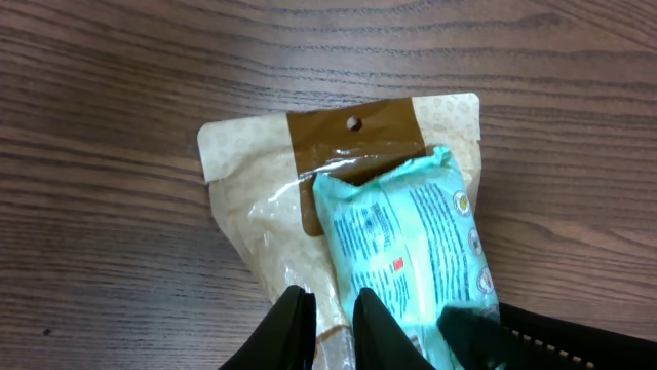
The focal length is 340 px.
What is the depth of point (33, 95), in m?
0.14
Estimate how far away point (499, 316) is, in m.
0.17
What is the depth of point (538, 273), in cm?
23.6
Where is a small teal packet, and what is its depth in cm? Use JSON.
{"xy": [397, 221], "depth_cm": 15.1}
